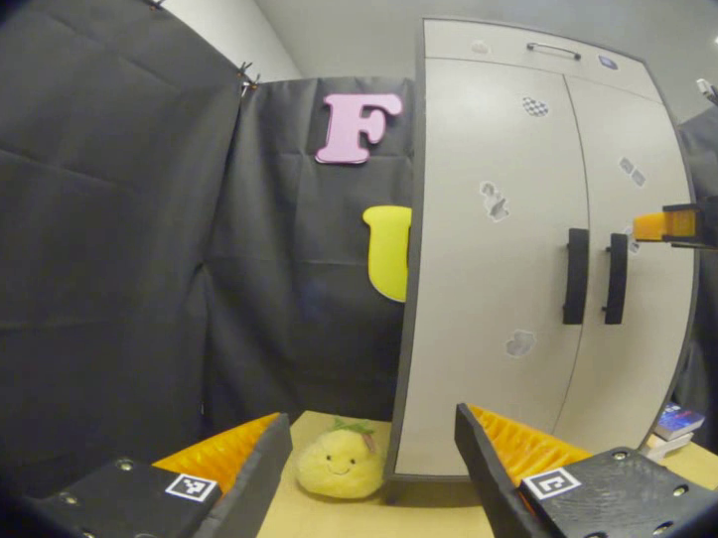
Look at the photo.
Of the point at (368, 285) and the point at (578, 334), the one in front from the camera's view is the point at (578, 334).
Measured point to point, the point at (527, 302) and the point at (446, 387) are 7.1 in apart.
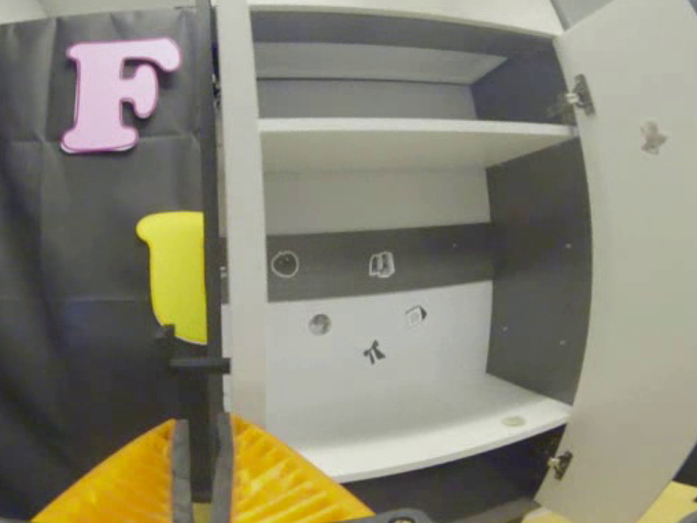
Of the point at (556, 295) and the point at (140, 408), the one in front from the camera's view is the point at (556, 295).
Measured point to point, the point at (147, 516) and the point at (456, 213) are 31.1 in apart.
